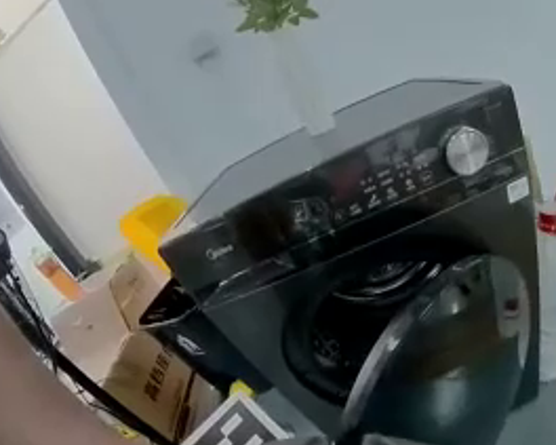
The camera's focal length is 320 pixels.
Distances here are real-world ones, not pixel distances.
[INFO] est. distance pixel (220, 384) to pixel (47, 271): 1028 mm
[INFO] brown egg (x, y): Not visible
